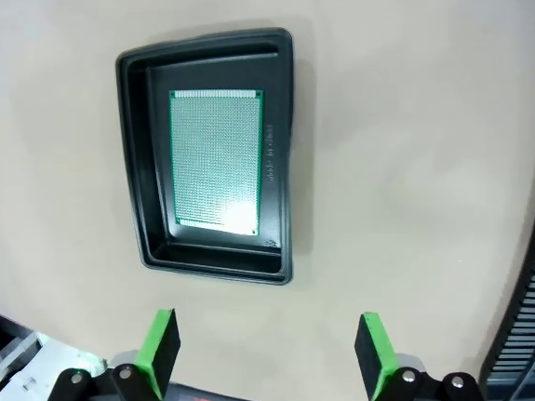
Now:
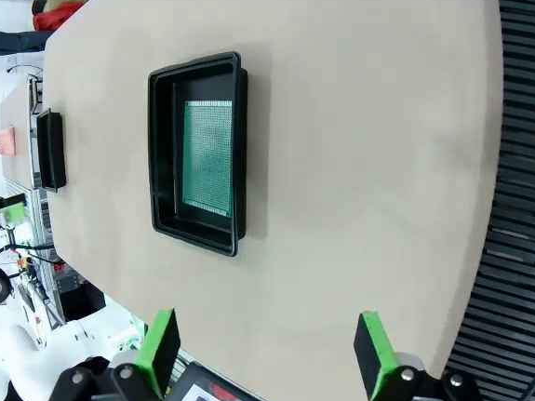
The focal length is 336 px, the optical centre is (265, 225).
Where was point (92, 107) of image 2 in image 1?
[2, 113]
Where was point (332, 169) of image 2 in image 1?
[402, 171]
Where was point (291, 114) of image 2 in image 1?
[348, 109]
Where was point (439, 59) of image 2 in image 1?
[509, 63]
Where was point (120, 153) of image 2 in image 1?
[57, 170]
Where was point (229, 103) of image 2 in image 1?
[252, 93]
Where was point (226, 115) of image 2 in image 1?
[248, 109]
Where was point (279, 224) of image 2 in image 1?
[332, 235]
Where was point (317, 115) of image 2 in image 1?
[384, 111]
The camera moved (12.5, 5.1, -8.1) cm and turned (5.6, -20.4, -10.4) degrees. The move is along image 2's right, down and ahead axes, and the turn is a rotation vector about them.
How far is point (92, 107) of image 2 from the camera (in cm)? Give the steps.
Same point in image 1: (2, 113)
Lens distortion: too large to triangulate
Depth by eye ≈ 50.0 cm
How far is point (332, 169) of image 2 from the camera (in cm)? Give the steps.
Same point in image 1: (402, 171)
Lens distortion: too large to triangulate
Depth by eye ≈ 26.4 cm
